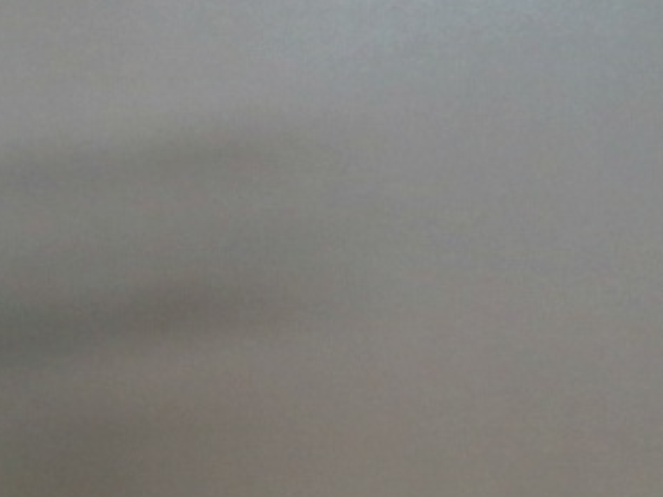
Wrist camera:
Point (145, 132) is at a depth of 23in.
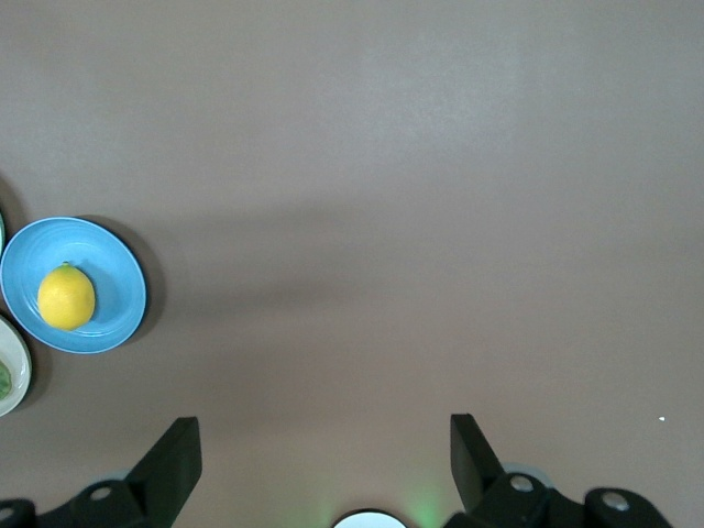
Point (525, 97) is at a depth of 21in.
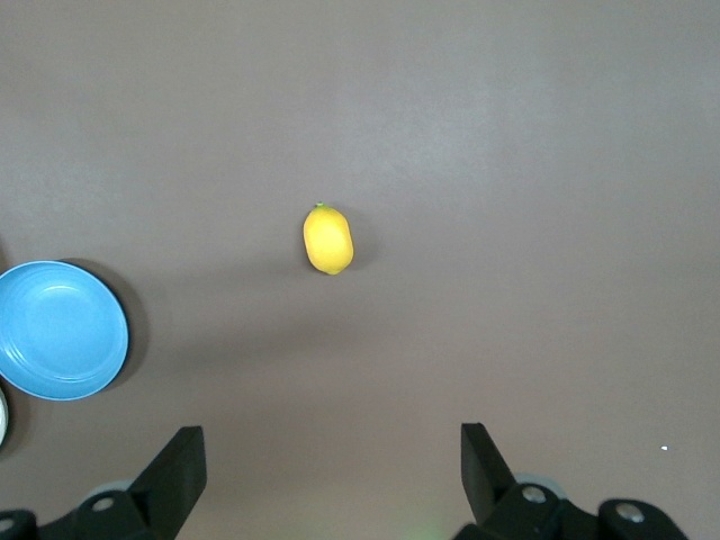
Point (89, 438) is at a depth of 25in.
